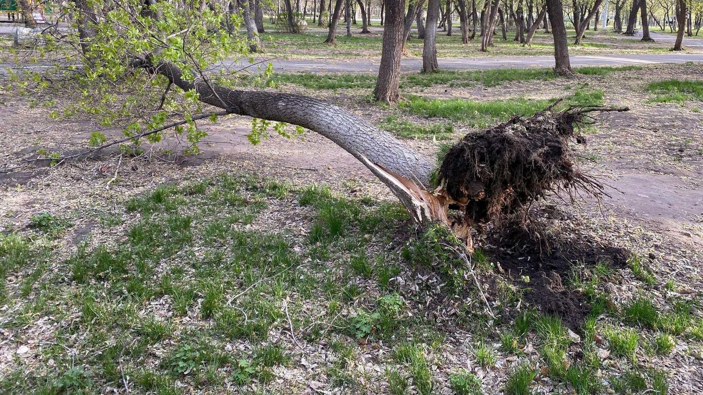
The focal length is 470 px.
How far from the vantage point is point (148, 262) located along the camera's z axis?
416 cm

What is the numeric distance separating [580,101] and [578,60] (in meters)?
10.7

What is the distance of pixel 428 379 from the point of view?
9.39 ft

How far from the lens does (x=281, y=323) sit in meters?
3.40

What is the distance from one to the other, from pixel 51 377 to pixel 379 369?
203 centimetres

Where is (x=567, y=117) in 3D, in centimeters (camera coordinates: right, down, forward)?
(180, -66, 391)

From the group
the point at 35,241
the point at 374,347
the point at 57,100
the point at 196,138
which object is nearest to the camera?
the point at 374,347

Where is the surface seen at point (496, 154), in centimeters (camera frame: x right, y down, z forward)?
(112, -33, 364)

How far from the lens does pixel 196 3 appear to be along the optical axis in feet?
18.7

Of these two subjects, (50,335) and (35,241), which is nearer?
(50,335)

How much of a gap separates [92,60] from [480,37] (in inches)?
1344

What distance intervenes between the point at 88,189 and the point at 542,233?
17.3 feet

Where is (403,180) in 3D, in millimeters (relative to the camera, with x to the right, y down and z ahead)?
(484, -159, 4402)

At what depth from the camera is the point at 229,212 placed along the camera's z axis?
5.16 metres

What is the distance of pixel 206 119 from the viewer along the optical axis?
934 centimetres

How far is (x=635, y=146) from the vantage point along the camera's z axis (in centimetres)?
715

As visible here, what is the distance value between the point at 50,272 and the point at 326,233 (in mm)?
2412

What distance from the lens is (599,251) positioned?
4000mm

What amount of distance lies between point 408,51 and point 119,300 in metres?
20.6

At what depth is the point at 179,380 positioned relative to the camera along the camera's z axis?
2895 millimetres

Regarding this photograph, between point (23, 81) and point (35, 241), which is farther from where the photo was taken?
point (23, 81)

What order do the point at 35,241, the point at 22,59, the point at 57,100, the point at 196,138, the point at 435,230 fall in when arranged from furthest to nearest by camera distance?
the point at 57,100 → the point at 22,59 → the point at 196,138 → the point at 35,241 → the point at 435,230

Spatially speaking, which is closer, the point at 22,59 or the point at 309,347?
the point at 309,347
